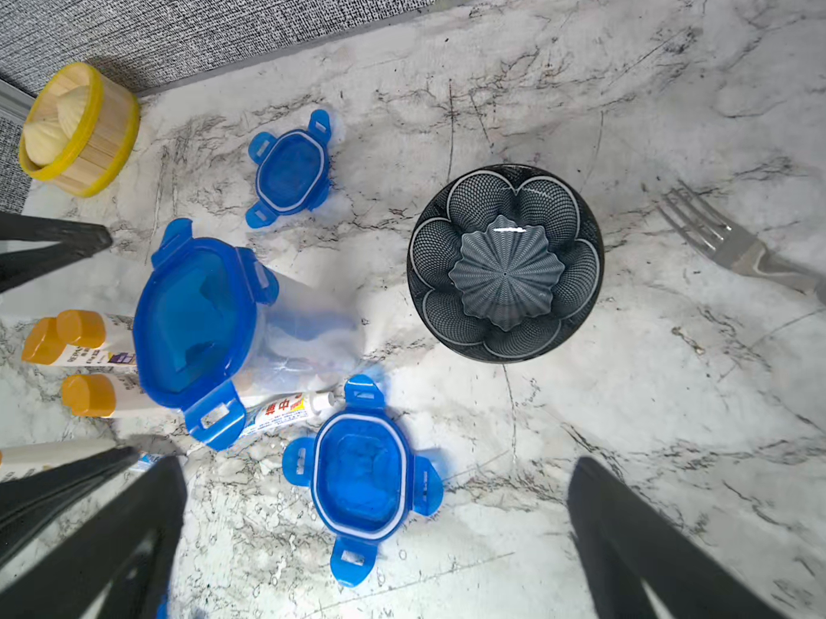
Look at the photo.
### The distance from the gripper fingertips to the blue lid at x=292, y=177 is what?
About 0.348 meters.

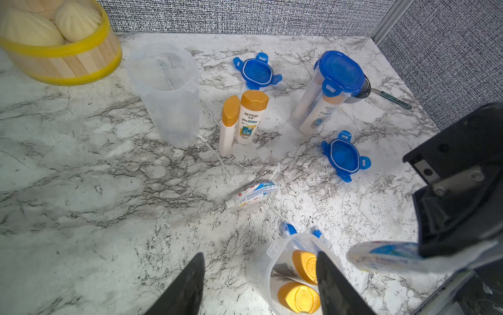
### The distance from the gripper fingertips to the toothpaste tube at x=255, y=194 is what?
About 0.217 meters.

